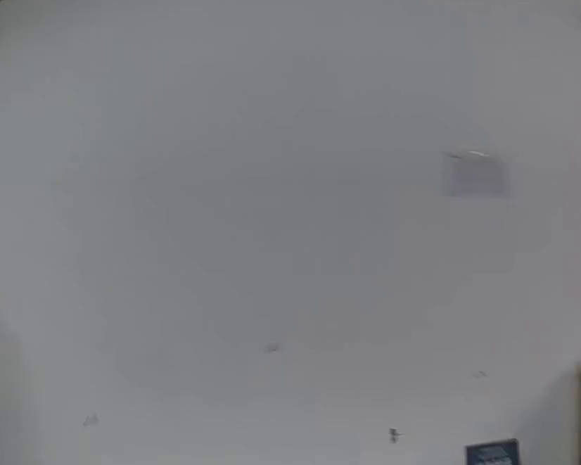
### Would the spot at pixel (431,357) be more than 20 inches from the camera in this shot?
yes

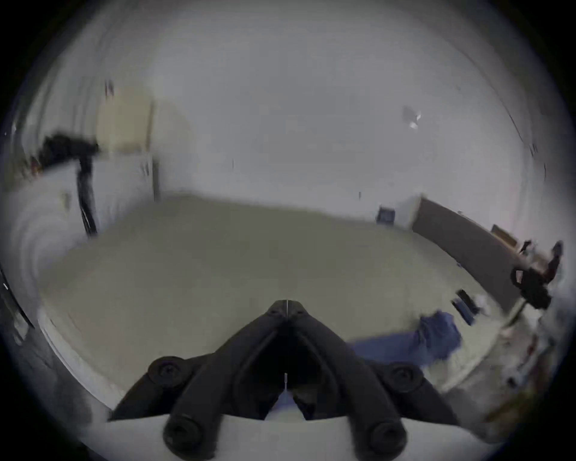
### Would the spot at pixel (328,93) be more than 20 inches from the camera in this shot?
yes

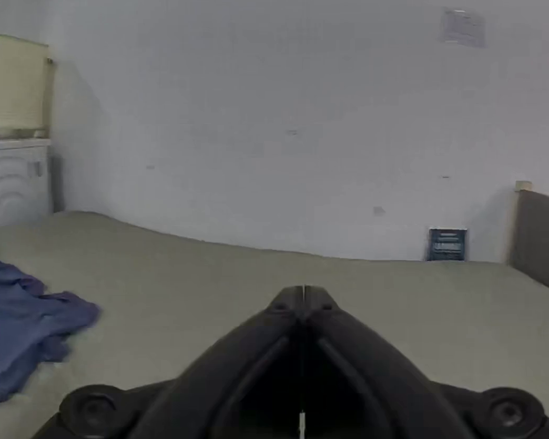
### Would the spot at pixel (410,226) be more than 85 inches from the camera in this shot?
no

